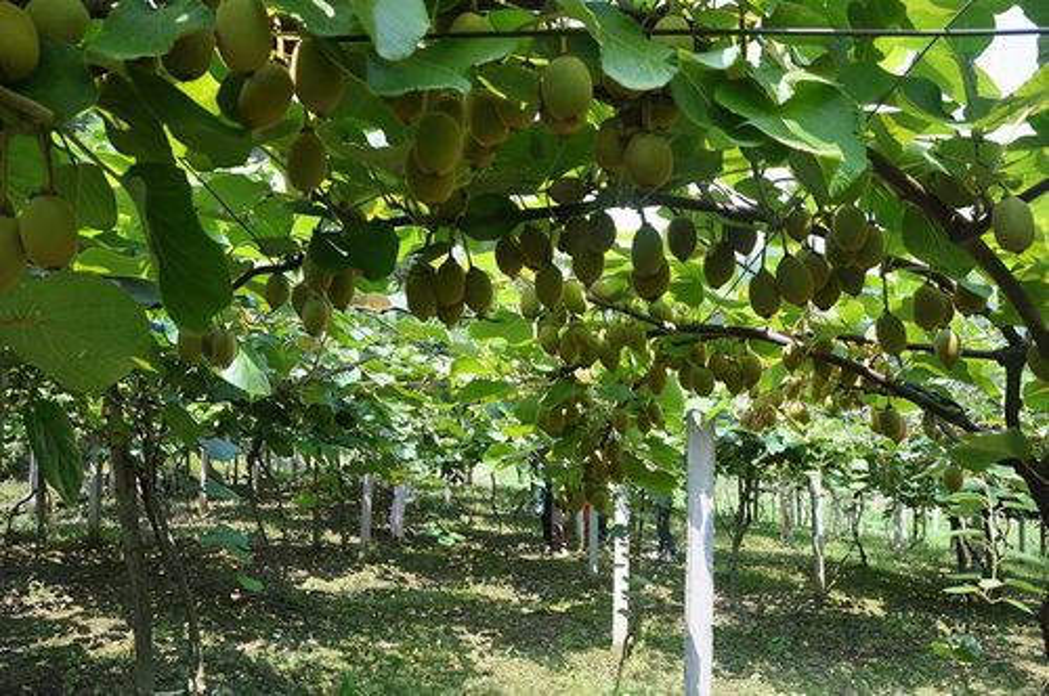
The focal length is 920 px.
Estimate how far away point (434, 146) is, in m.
0.63
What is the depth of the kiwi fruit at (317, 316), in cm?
109.4
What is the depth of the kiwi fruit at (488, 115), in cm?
67.2
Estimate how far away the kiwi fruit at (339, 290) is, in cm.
99.1
